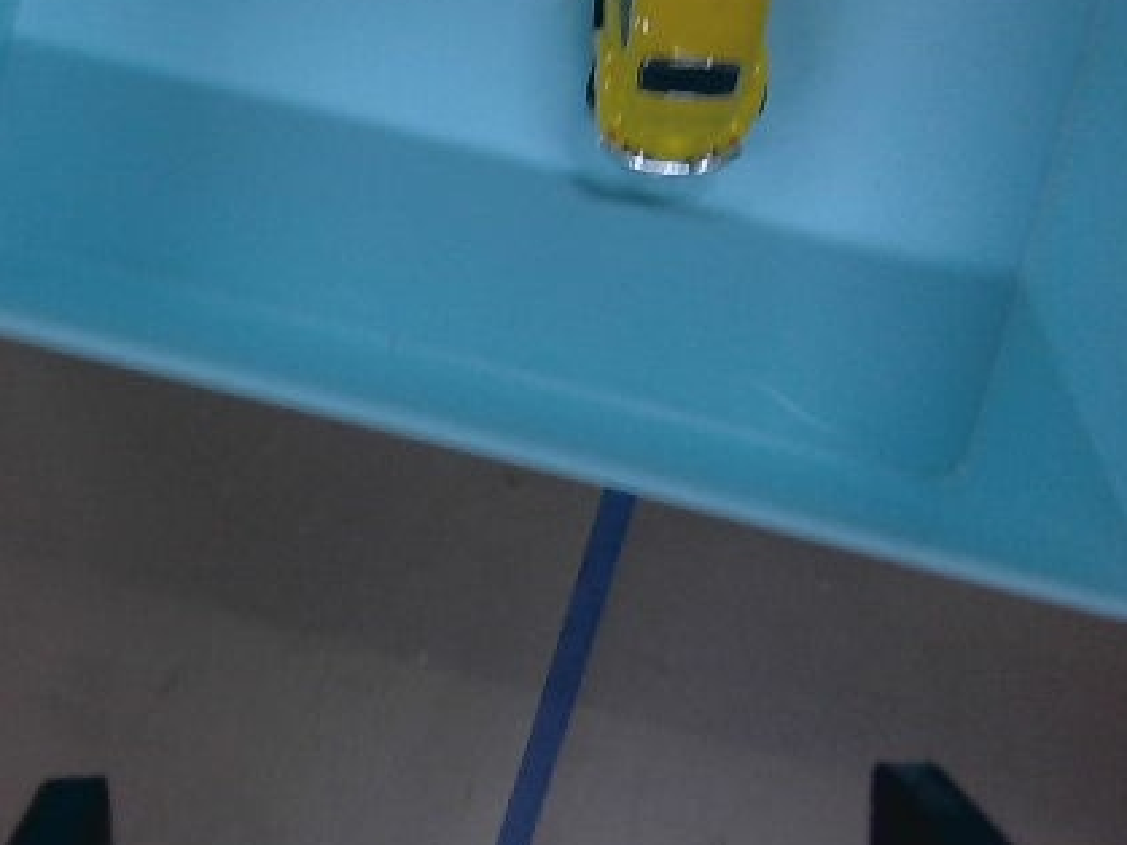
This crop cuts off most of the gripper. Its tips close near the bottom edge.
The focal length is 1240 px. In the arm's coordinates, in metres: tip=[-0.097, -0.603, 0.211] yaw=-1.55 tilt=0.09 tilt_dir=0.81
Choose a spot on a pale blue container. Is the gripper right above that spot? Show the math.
Pale blue container: at (184, 71)
Going straight down, the gripper lands at: (479, 519)
Error right in the image: about -0.084 m
Error up in the image: about 0.134 m
Image right, in the arm's axes = (cos(yaw), sin(yaw)) = (cos(-1.55), sin(-1.55)) = (0.021, -1.000)
Image up, in the arm's axes = (-sin(yaw), cos(yaw)) = (1.000, 0.021)
Move = error right * image right + error up * image up = -0.084 * (0.021, -1.000) + 0.134 * (1.000, 0.021) = (0.132, 0.087) m
Goal = tip + move = (-0.097, -0.603) + (0.132, 0.087) = (0.035, -0.516) m
Length of the move = sqrt(0.132^2 + 0.087^2) = 0.158 m
Lined up (within 0.02 m)? 0.158 >= 0.02, so no
